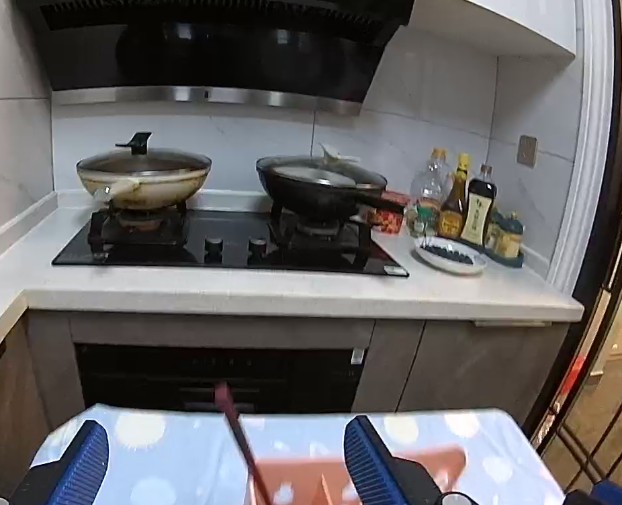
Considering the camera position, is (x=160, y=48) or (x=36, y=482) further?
(x=160, y=48)

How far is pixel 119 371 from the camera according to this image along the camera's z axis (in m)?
0.727

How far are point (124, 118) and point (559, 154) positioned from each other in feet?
4.176

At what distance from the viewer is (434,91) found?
4.221 feet

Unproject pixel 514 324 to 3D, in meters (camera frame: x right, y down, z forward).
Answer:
(0.504, 0.153, 0.913)

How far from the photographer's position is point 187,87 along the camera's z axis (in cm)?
104.6

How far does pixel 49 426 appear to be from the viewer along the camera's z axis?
721 millimetres

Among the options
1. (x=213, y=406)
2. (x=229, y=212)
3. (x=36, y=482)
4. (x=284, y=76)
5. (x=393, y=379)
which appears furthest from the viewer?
(x=229, y=212)

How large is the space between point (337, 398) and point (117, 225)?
2.125 ft

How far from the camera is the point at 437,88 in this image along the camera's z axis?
1.285m

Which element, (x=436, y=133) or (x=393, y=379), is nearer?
(x=393, y=379)

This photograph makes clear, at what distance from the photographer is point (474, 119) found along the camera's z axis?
1.349m

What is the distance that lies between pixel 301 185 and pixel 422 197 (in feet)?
1.797

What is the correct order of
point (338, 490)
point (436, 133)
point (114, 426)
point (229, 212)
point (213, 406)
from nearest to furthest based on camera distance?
point (338, 490), point (114, 426), point (213, 406), point (229, 212), point (436, 133)

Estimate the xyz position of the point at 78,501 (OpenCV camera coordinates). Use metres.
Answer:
(-0.054, 0.060, 0.075)

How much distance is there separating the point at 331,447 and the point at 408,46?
122.0cm

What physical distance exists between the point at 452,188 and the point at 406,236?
21.0cm

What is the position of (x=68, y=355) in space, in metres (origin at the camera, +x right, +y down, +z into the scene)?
(-0.467, 0.193, 0.683)

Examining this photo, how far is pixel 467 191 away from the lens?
1.174m

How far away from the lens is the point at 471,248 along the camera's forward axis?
45.62 inches

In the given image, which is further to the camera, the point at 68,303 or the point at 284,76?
the point at 284,76

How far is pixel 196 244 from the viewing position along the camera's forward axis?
908mm

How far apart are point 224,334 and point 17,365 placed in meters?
0.398
